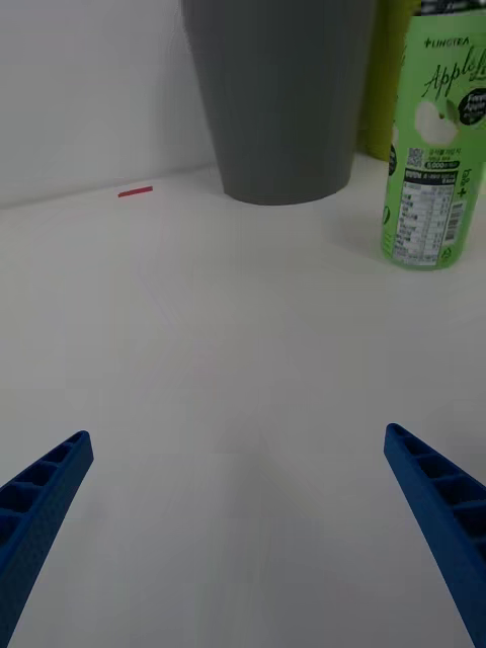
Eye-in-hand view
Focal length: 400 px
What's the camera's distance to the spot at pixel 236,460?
about 20.8 cm
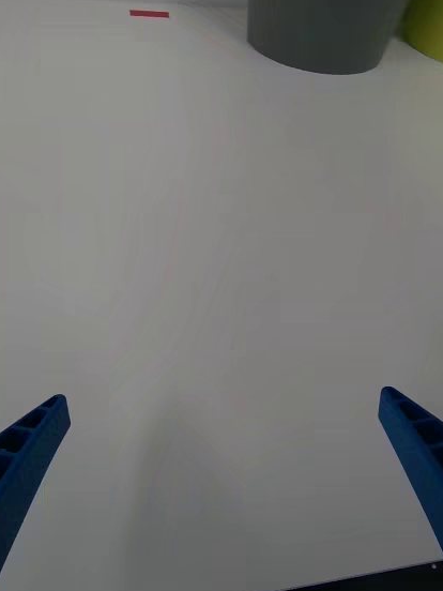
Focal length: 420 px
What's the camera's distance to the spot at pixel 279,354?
about 21.7 cm
